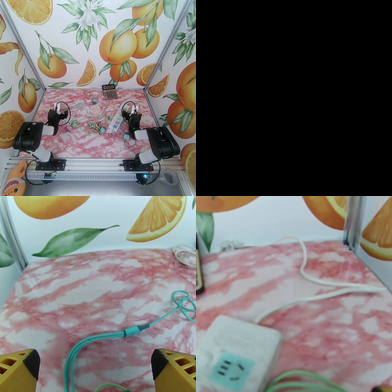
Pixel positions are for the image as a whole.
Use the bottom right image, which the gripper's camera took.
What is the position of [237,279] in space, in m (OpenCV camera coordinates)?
(-0.091, -0.025, 0.323)

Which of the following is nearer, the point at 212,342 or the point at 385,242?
the point at 212,342

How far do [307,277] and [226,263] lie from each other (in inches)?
6.03

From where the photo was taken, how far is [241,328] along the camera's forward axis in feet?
0.660

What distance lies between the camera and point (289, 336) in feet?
0.775

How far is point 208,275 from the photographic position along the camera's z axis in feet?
1.076

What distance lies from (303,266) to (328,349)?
17.3 cm

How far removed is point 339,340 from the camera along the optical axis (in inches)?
9.23

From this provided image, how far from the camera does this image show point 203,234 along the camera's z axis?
39.5cm

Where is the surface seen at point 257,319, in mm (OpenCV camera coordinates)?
(-47, 32, 254)

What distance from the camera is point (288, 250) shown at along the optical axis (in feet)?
1.331

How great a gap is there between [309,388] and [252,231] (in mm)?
355

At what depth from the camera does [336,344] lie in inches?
9.07

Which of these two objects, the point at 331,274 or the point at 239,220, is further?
the point at 239,220

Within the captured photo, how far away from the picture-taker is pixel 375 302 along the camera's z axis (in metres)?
0.294

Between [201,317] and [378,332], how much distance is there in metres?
0.239

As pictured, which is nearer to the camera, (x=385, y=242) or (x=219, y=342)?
(x=219, y=342)
